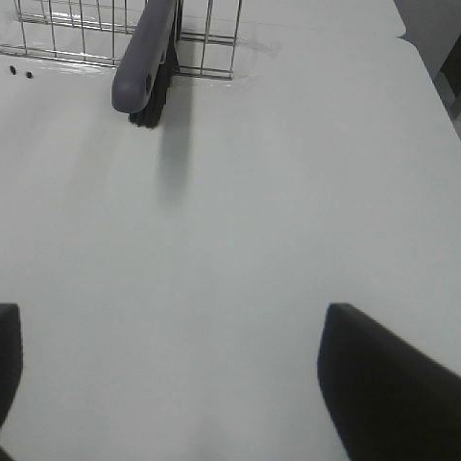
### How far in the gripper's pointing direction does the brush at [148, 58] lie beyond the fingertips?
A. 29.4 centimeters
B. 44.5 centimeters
A.

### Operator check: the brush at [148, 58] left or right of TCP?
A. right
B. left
B.

